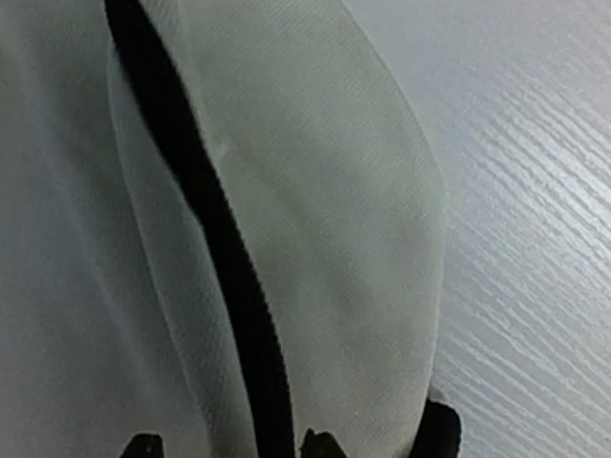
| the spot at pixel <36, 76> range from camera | 16 cm. |
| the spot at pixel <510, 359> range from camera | 16 cm. |
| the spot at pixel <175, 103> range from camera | 15 cm. |
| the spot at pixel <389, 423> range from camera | 17 cm. |
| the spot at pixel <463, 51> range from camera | 15 cm. |
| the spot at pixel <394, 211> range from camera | 16 cm. |
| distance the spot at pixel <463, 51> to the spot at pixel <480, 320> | 7 cm. |
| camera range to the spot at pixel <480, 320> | 16 cm. |
